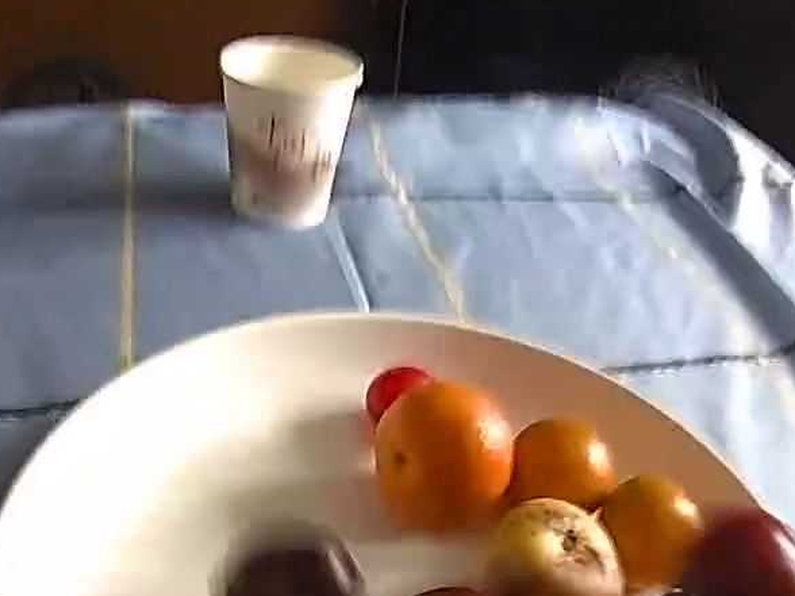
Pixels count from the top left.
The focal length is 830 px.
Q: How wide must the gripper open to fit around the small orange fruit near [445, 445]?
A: 4.4cm
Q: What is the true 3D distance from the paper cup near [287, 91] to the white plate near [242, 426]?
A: 17.9cm
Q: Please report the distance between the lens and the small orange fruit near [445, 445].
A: 26.0cm
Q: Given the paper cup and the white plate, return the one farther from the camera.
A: The paper cup
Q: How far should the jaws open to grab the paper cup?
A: 6.0cm
